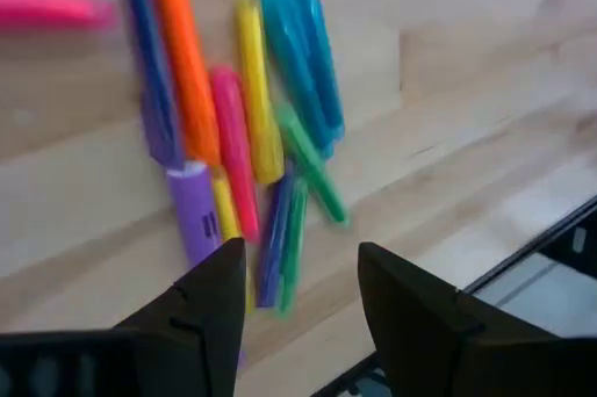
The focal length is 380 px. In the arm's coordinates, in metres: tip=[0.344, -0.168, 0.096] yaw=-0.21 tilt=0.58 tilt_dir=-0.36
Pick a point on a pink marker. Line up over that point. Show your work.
Pink marker: pixel (224, 78)
Going straight down, the gripper lands at: (207, 178)
Offset right in the image ~ 0.015 m
Offset up in the image ~ 0.041 m
Image right, in the arm's axes = (cos(yaw), sin(yaw)) = (cos(-0.21), sin(-0.21)) = (0.978, -0.208)
Image up, in the arm's axes = (-sin(yaw), cos(yaw)) = (0.208, 0.978)
Move = offset right * image right + offset up * image up = 0.015 * (0.978, -0.208) + 0.041 * (0.208, 0.978) = (0.023, 0.037) m
New position = tip + move = (0.344, -0.168) + (0.023, 0.037) = (0.367, -0.131) m
Length of the move = sqrt(0.023**2 + 0.037**2) = 0.044 m
Lined up before moving (within 0.02 m)? 0.044 >= 0.02, so no
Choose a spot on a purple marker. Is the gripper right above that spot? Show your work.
Purple marker: pixel (191, 187)
Going straight down, the gripper lands at: (207, 178)
Offset right in the image ~ -0.008 m
Offset up in the image ~ -0.002 m
Image right, in the arm's axes = (cos(yaw), sin(yaw)) = (cos(-0.21), sin(-0.21)) = (0.978, -0.208)
Image up, in the arm's axes = (-sin(yaw), cos(yaw)) = (0.208, 0.978)
Move = offset right * image right + offset up * image up = -0.008 * (0.978, -0.208) + (-0.002) * (0.208, 0.978) = (-0.008, 0.000) m
New position = tip + move = (0.344, -0.168) + (-0.008, 0.000) = (0.336, -0.168) m
Length of the move = sqrt((-0.008)**2 + 0.000**2) = 0.008 m
Lined up (within 0.02 m)? 0.008 < 0.02, so yes
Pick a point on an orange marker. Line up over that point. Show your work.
Orange marker: pixel (180, 30)
Going straight down, the gripper lands at: (207, 178)
Offset right in the image ~ -0.003 m
Offset up in the image ~ 0.060 m
Image right, in the arm's axes = (cos(yaw), sin(yaw)) = (cos(-0.21), sin(-0.21)) = (0.978, -0.208)
Image up, in the arm's axes = (-sin(yaw), cos(yaw)) = (0.208, 0.978)
Move = offset right * image right + offset up * image up = -0.003 * (0.978, -0.208) + 0.060 * (0.208, 0.978) = (0.010, 0.059) m
New position = tip + move = (0.344, -0.168) + (0.010, 0.059) = (0.354, -0.109) m
Length of the move = sqrt(0.010**2 + 0.059**2) = 0.060 m
Lined up before moving (within 0.02 m)? 0.060 >= 0.02, so no
